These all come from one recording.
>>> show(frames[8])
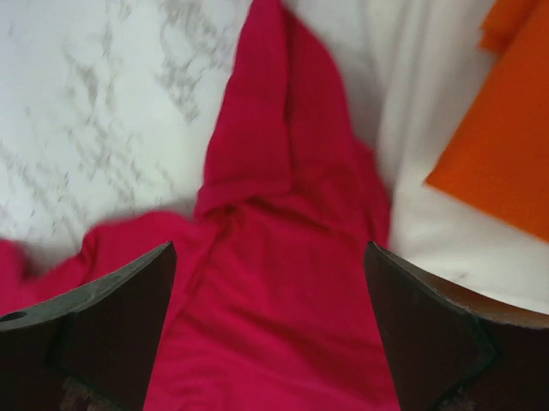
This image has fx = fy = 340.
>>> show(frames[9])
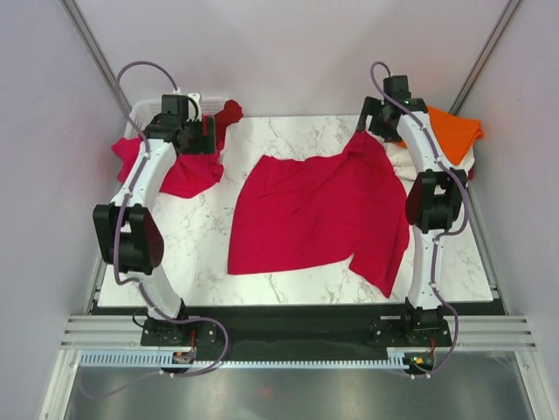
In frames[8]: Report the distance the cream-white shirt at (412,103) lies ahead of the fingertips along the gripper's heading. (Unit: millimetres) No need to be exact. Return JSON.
{"estimate_mm": 75}
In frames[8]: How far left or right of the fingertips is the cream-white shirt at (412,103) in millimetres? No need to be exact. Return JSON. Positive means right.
{"right_mm": 76}
